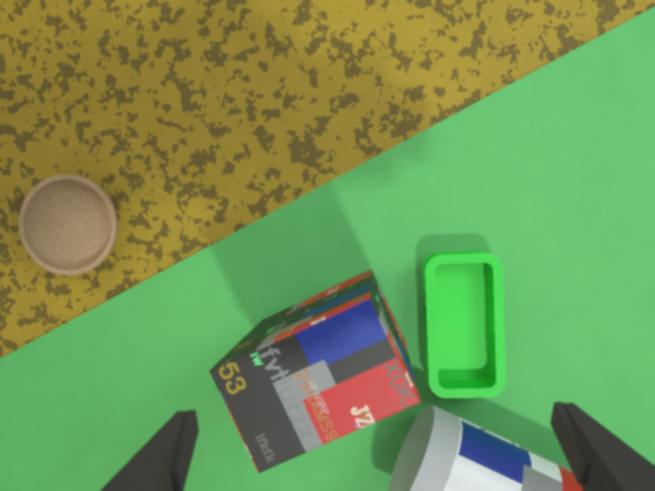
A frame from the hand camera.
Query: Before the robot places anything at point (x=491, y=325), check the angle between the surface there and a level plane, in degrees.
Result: 85
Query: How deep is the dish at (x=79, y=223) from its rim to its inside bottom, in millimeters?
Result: 10
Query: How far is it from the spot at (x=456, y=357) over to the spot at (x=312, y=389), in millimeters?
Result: 138
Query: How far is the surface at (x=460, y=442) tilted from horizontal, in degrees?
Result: 54
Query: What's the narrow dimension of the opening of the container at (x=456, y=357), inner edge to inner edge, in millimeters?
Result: 32
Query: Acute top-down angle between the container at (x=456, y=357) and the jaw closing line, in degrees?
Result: 89
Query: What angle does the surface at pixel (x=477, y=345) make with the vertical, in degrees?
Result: 90
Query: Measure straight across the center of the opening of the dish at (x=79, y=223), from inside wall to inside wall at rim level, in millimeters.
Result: 55
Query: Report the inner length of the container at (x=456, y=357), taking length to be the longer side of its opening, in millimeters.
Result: 71
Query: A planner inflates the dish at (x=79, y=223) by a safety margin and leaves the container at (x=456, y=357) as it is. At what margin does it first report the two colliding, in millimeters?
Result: 184
